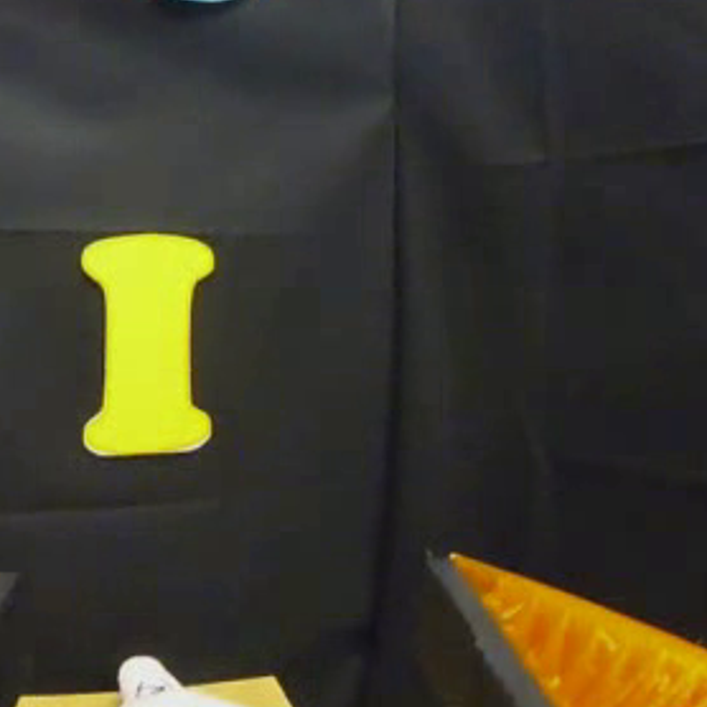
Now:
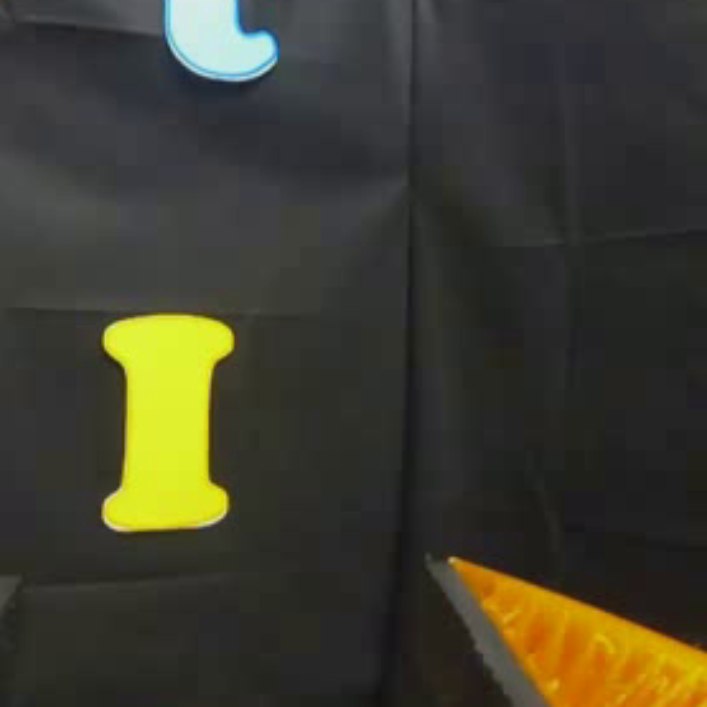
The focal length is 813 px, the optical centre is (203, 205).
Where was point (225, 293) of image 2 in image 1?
[206, 212]
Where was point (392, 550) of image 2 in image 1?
[381, 479]
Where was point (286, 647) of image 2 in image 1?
[270, 578]
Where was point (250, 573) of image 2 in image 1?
[233, 500]
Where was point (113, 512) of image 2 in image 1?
[93, 436]
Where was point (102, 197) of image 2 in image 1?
[80, 120]
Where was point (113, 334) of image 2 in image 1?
[91, 254]
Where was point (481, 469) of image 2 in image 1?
[468, 394]
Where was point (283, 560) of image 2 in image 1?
[268, 487]
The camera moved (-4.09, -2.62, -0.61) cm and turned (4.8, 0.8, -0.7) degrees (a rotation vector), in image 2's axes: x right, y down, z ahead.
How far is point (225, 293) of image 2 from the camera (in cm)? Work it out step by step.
In image 1: (206, 212)
Lens distortion: too large to triangulate
Depth by eye ≈ 104.9 cm
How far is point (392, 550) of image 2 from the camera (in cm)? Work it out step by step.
In image 1: (381, 479)
Lens distortion: too large to triangulate
Depth by eye ≈ 106.7 cm
